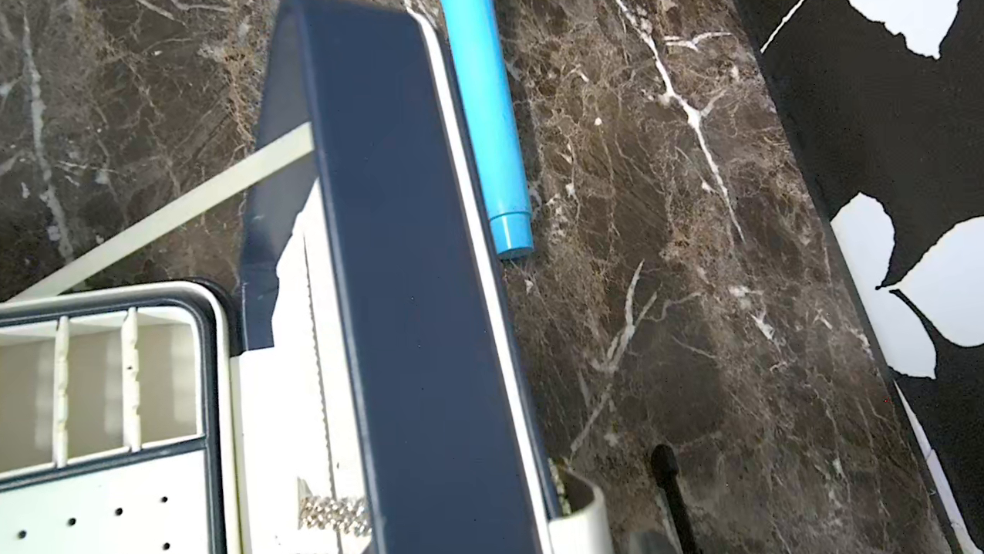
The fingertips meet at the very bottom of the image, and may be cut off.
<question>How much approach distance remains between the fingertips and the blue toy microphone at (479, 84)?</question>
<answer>Approximately 28 cm.</answer>
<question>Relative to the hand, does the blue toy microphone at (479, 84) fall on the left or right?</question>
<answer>Going by the photo, left.</answer>
